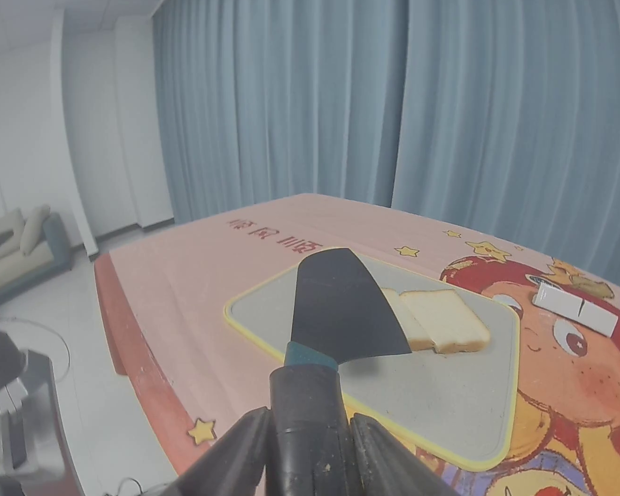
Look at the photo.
**Question:** i need the depth for the point at column 505, row 453
**Answer:** Its depth is about 88mm.

**Question:** Find the depth of the grey cutting board at pixel column 445, row 399.
**Answer:** It's about 130mm away.

**Question:** Could you check if the point at column 264, row 102 is closer to the camera than 730mm?
**Answer:** no

**Question:** what depth is the point at column 193, row 418 at
**Answer:** It's roughly 123mm from the lens.

